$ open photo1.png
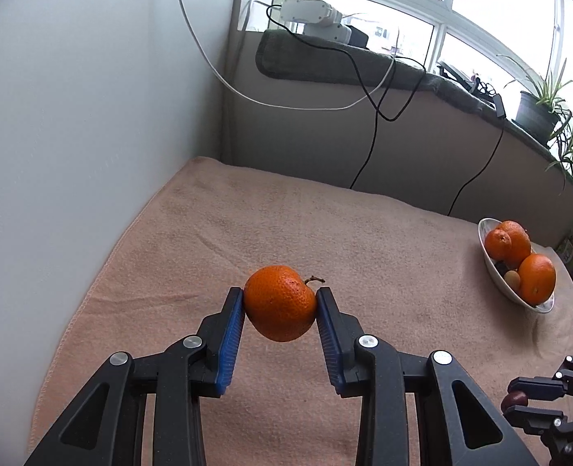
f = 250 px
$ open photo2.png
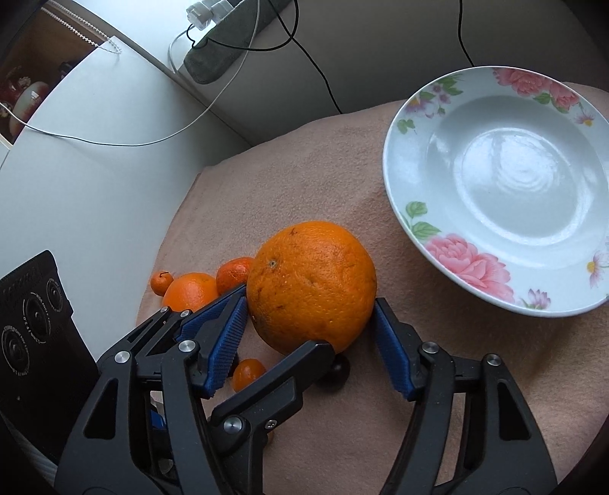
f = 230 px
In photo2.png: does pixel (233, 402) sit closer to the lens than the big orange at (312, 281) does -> Yep
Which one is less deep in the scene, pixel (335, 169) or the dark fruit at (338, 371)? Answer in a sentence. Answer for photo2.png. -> Comparing pixel (335, 169) and the dark fruit at (338, 371), the smaller distance from the camera belongs to the dark fruit at (338, 371).
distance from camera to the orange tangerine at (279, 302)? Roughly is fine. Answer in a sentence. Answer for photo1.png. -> The camera is separated from the orange tangerine at (279, 302) by 10 centimetres.
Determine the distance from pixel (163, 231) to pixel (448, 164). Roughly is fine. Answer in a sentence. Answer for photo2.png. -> Pixel (163, 231) and pixel (448, 164) are 43 centimetres apart.
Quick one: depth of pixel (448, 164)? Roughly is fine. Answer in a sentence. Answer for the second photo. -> The range from the camera to pixel (448, 164) is 12 centimetres.
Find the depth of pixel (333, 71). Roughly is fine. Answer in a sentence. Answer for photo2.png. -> From where the picture was taken, pixel (333, 71) is about 29 centimetres away.
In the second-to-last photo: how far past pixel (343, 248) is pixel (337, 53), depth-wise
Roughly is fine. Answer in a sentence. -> Along the viewing axis, pixel (337, 53) lies beyond pixel (343, 248) by 8 centimetres.
